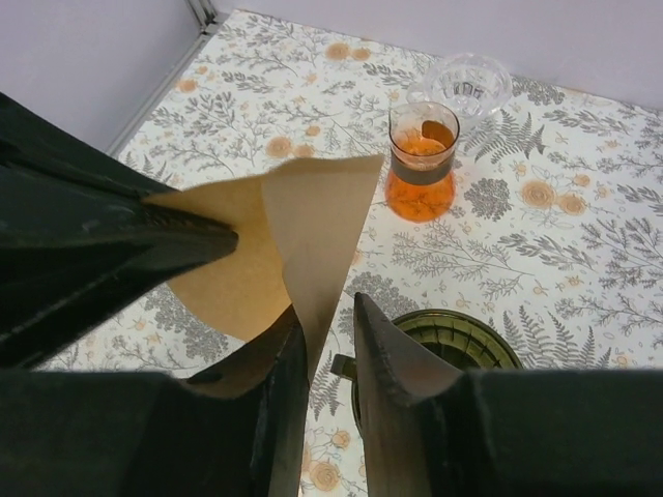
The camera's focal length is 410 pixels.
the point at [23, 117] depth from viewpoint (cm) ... 9
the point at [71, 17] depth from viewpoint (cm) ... 59
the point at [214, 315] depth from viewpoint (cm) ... 16
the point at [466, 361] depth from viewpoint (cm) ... 28
